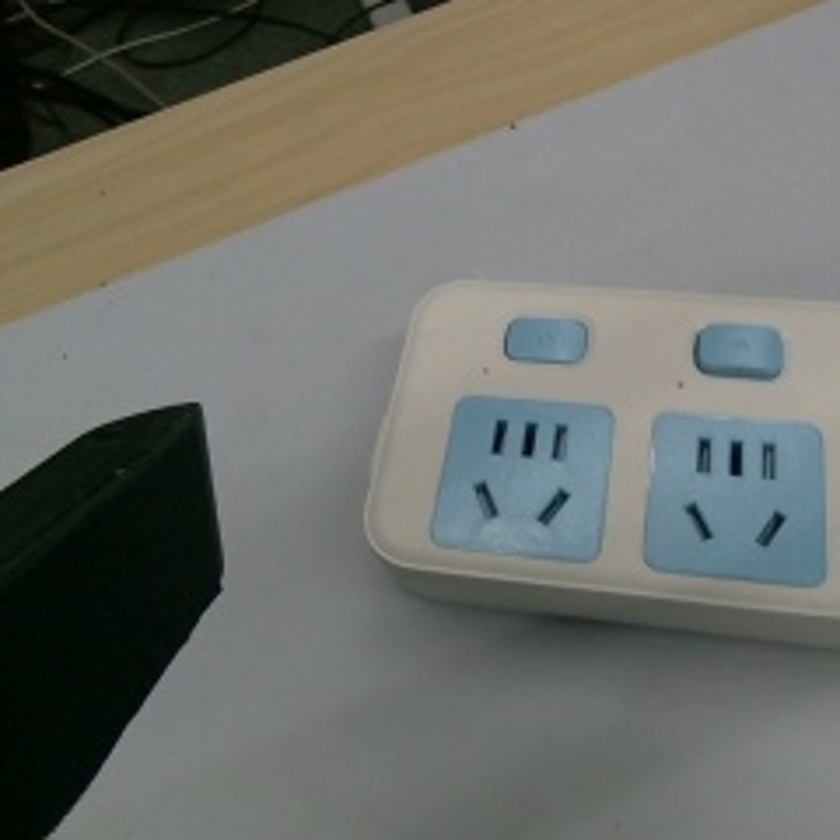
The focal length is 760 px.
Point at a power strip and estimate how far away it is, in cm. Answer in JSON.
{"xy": [670, 460], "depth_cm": 15.3}
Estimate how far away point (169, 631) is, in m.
0.08
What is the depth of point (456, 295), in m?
0.18
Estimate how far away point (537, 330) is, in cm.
17.0
